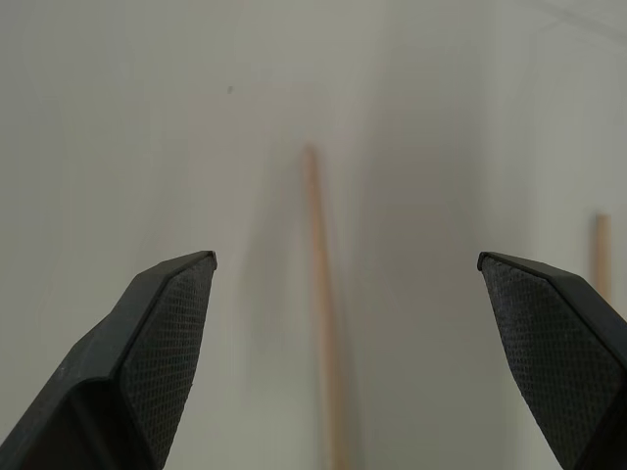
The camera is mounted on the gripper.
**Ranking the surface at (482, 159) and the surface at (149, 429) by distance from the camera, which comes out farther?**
the surface at (482, 159)

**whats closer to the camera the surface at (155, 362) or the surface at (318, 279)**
the surface at (155, 362)

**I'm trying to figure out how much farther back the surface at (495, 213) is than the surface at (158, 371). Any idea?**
~92 mm

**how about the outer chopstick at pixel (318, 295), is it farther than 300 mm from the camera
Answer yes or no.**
no

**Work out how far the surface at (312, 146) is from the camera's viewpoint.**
~159 mm

